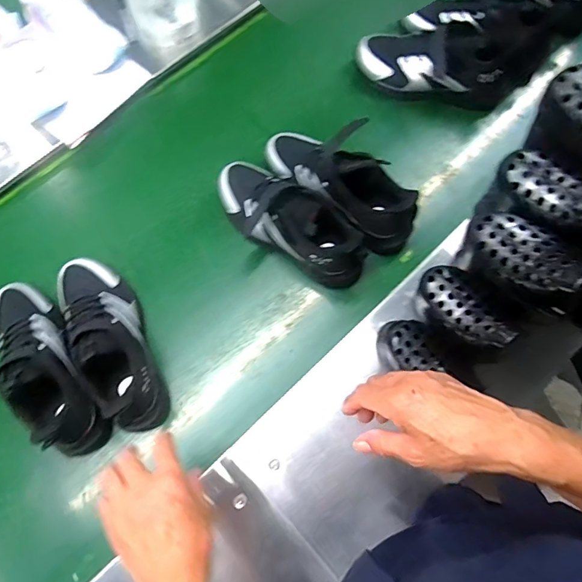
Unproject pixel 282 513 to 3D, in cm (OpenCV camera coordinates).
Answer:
(-1.2, 28.9, 58.7)

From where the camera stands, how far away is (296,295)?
70.0cm

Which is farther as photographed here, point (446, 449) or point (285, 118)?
point (285, 118)

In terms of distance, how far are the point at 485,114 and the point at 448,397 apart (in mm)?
618

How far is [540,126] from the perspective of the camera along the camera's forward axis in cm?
56.9

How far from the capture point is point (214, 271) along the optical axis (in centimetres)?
70.7

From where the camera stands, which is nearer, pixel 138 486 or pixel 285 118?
pixel 138 486

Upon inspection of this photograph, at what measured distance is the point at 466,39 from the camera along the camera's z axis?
738mm

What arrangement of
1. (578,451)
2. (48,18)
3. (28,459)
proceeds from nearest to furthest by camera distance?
(578,451), (28,459), (48,18)

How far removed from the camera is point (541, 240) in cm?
49.9

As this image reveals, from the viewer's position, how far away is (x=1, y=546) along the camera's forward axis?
578 millimetres

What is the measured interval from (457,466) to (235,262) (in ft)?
1.497

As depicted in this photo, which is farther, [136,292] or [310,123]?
[310,123]

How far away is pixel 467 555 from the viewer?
0.377 m

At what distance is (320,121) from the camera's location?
82.0 centimetres

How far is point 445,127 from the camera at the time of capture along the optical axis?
803 mm

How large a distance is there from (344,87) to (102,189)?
0.478m

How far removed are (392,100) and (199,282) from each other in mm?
478

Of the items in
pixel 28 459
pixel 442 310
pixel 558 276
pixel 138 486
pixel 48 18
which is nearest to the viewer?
pixel 138 486

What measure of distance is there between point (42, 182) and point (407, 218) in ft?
1.952

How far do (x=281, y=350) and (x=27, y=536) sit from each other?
0.416 m

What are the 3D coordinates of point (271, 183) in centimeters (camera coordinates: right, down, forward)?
(-3.1, -16.4, 67.6)

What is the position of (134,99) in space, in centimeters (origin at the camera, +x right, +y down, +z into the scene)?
(-27.8, -34.1, 77.8)
